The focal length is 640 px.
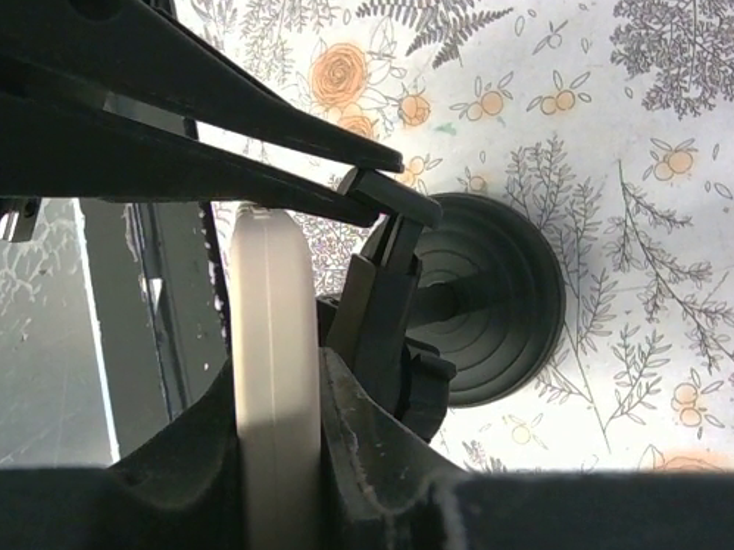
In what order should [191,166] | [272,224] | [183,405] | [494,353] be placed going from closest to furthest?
1. [272,224]
2. [191,166]
3. [494,353]
4. [183,405]

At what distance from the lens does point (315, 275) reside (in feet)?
1.277

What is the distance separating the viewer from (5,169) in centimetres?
10.0

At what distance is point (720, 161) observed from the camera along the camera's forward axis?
0.979ft

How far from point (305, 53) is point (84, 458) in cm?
34.4

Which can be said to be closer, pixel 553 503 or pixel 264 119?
pixel 553 503

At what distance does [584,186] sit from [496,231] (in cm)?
4.7

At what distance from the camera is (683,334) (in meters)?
0.302

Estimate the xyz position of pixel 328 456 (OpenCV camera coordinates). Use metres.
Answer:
(-0.005, 0.025, 0.087)

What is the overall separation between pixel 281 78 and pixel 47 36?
1.056ft

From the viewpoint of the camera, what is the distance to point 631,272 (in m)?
0.312

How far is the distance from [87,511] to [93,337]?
485 mm

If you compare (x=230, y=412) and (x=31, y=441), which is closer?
(x=230, y=412)

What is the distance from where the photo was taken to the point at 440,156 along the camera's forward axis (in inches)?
14.05

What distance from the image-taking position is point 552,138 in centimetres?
33.1

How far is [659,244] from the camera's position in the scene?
30.8cm

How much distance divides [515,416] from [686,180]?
0.137 meters

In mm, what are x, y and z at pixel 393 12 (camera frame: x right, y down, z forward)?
(14, -152, 373)

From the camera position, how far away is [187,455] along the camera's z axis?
0.264 ft

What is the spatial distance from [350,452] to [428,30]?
1.060ft

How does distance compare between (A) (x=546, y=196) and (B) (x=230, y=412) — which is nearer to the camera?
(B) (x=230, y=412)

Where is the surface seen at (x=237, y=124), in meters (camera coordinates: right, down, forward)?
(-0.026, -0.030, 0.125)

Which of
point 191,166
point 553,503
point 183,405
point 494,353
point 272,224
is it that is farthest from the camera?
point 183,405
